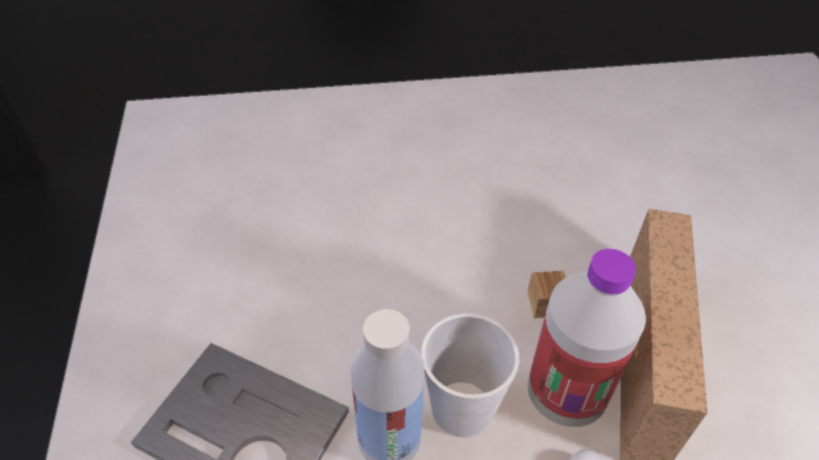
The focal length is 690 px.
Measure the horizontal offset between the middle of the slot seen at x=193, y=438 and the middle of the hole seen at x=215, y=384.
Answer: approx. 0.050 m
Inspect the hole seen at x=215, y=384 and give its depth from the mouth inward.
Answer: approx. 0.005 m
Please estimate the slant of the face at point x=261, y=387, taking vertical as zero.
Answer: approx. 89°
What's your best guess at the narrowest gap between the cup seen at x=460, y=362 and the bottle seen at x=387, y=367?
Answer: approx. 0.004 m
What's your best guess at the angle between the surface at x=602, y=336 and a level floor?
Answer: approx. 57°
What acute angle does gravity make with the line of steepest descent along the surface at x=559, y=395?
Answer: approx. 0°
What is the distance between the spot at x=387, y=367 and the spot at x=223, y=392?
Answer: approx. 0.197 m
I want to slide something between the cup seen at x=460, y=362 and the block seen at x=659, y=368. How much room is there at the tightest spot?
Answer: approx. 0.094 m
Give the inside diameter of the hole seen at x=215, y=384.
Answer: approx. 0.022 m
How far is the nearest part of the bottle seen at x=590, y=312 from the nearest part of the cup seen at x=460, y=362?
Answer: approx. 0.022 m
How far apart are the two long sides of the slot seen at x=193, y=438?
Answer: approx. 0.011 m
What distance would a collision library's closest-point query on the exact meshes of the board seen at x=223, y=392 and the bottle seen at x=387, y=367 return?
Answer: approx. 0.015 m
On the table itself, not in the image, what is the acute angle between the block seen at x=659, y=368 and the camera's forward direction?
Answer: approx. 11°
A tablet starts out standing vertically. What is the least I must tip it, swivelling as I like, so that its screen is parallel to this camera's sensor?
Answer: approx. 48°
